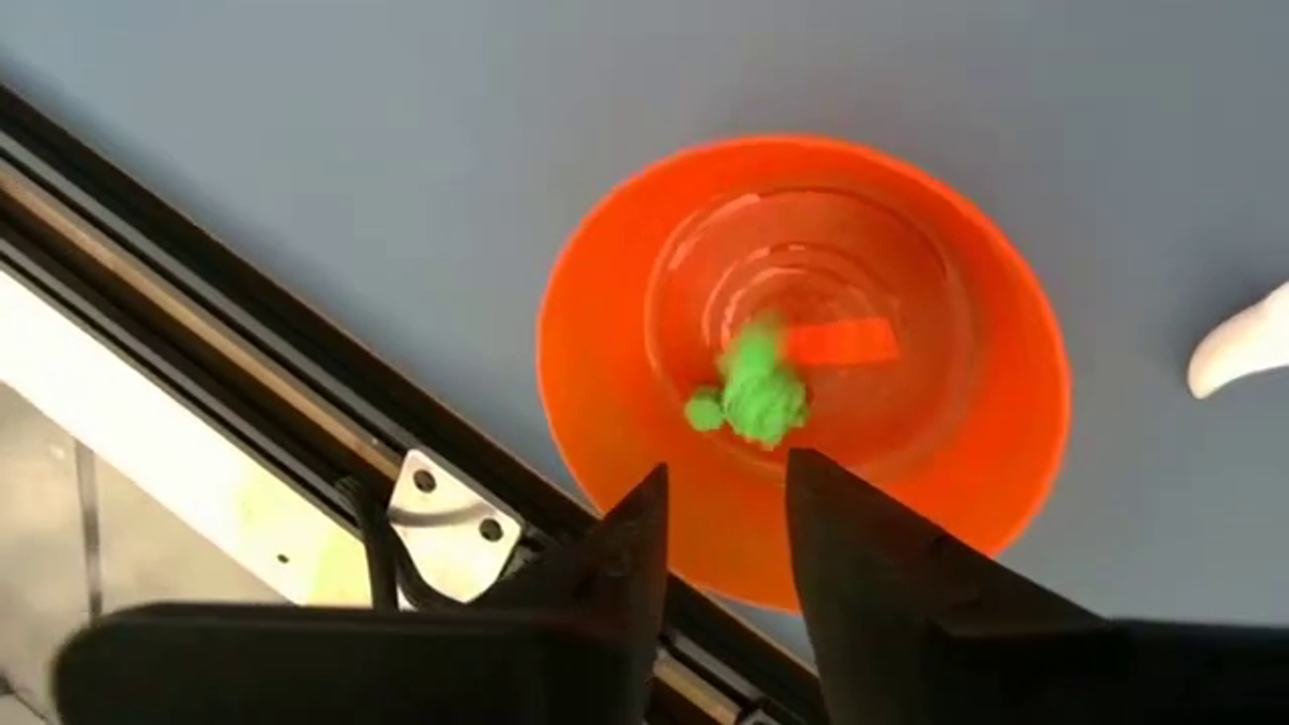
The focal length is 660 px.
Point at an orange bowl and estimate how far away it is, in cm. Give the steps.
Location: (1010, 383)
Endpoints: (552, 435), (1041, 293)
Size in the image = √((1041 - 552)² + (435 - 293)²) = 509 px
Actual size ≈ 11.5 cm
Distance from the camera = focal length × actual size / size in the image = 660 × 11.5 / 509 = 14.9 cm
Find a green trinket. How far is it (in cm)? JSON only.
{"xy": [752, 393], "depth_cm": 18.2}
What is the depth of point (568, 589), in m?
0.063
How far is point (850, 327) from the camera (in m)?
0.176
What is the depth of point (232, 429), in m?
0.258
